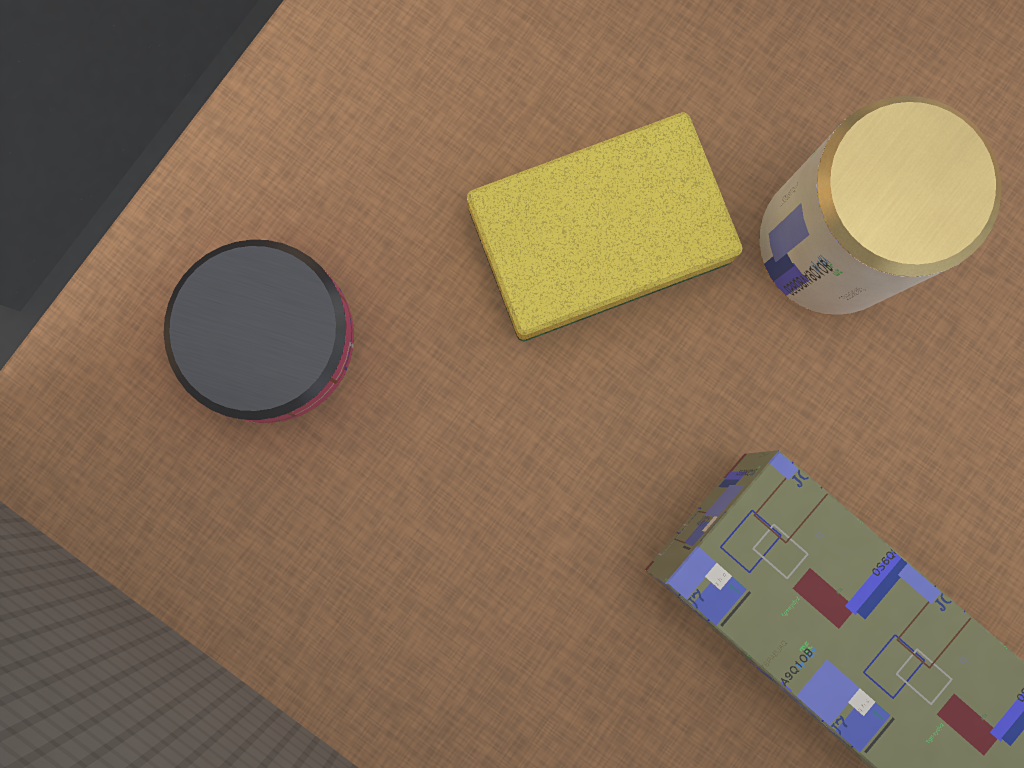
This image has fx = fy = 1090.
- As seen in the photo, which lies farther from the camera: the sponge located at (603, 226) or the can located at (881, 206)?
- the sponge
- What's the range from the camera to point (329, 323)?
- 0.50 m
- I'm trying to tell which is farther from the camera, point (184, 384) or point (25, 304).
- point (25, 304)
